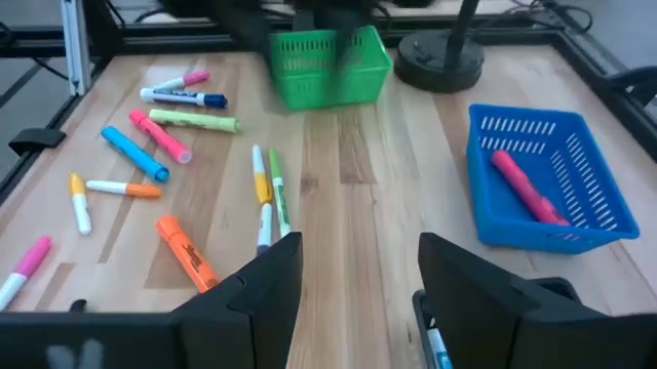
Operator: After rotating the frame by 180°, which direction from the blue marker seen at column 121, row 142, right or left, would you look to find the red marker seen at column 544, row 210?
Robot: Left.
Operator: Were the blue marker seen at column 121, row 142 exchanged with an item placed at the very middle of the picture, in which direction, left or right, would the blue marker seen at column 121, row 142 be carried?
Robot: Right.
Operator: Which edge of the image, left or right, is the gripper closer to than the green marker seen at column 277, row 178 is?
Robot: Right.
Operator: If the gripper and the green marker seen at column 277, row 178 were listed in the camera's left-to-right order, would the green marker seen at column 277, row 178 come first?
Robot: Yes.
